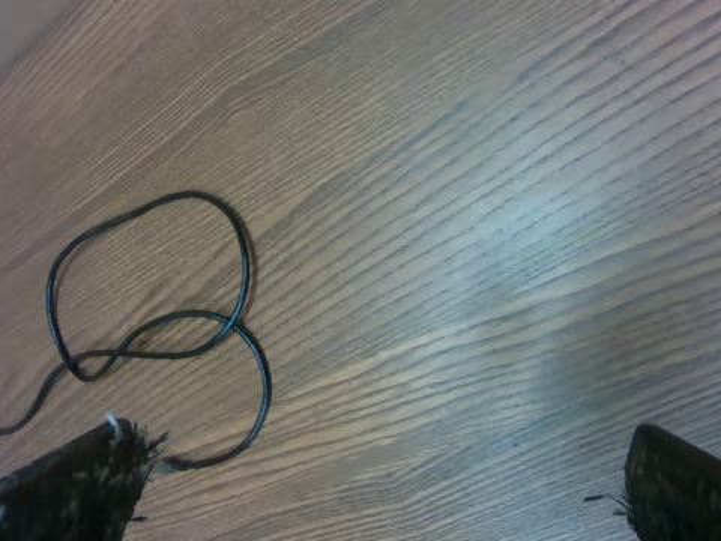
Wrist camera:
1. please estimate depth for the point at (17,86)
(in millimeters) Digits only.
456
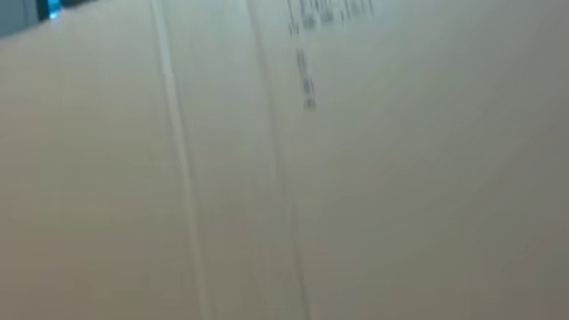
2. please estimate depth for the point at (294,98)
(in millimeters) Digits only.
695
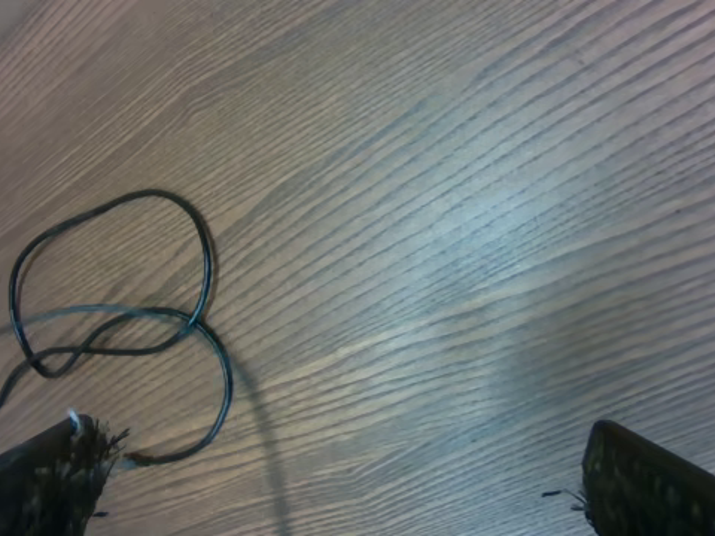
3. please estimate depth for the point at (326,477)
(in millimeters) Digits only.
321
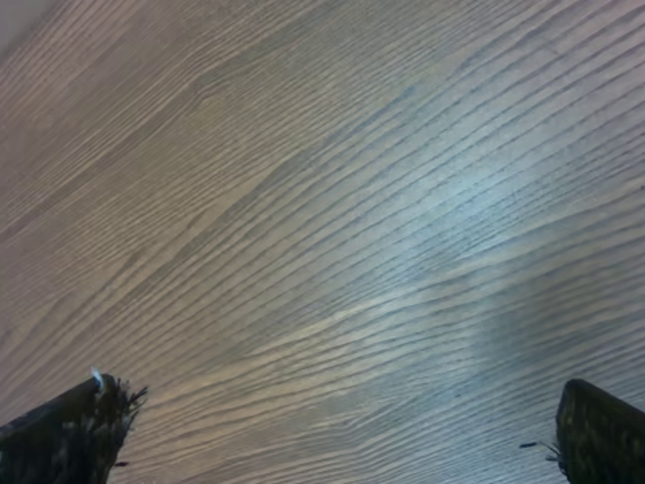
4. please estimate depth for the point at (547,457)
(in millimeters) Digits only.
263
